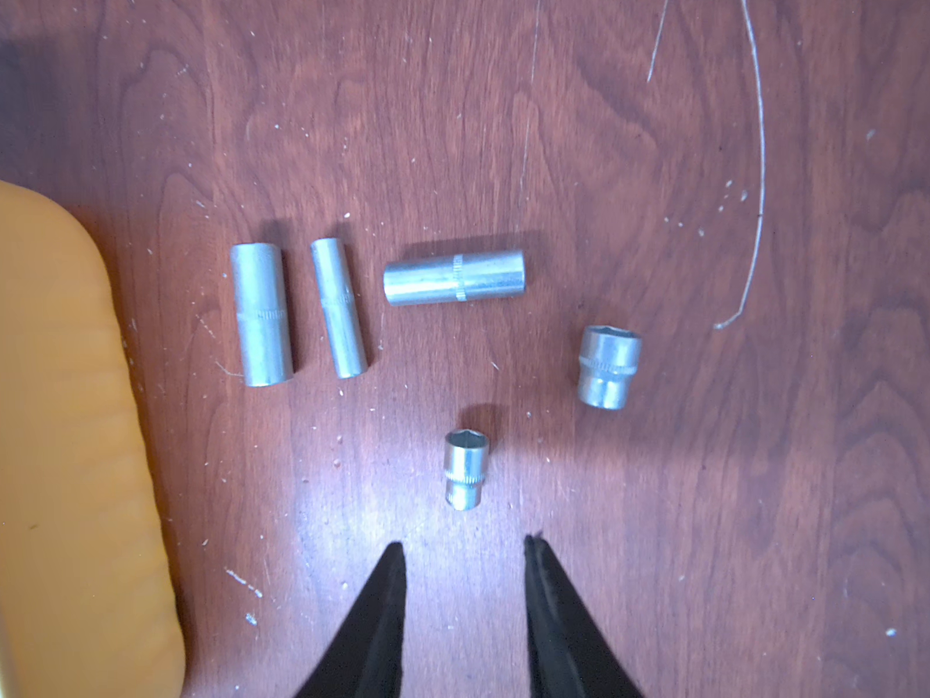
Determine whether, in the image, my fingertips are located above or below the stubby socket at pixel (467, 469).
Below.
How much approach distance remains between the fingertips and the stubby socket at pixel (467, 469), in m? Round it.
0.04 metres.
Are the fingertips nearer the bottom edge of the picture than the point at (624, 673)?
No.
